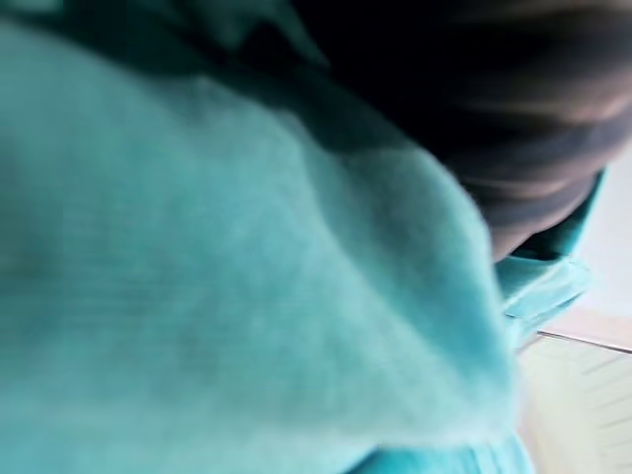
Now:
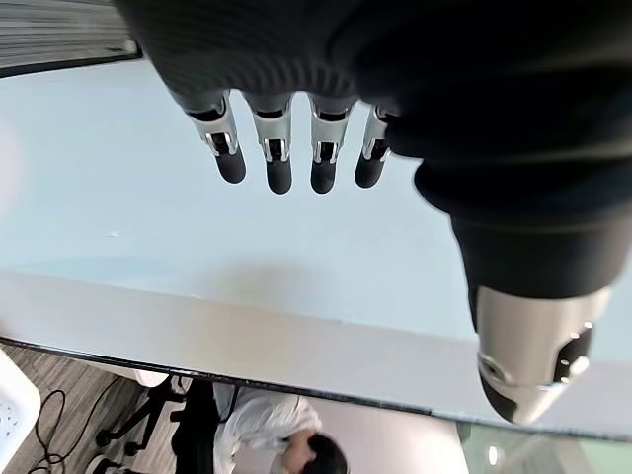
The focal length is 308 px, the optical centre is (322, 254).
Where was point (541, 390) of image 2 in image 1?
moved
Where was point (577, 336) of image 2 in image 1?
moved
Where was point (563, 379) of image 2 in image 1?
moved
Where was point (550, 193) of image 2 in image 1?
moved
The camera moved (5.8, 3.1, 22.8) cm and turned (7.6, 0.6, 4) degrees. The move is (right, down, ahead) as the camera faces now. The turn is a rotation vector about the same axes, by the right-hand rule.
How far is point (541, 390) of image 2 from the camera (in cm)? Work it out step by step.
Same point in image 1: it moved, so can't triangulate
Depth by eye ≈ 7.6 cm
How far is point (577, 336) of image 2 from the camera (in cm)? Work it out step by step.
Same point in image 1: it moved, so can't triangulate
Depth by eye ≈ 6.6 cm
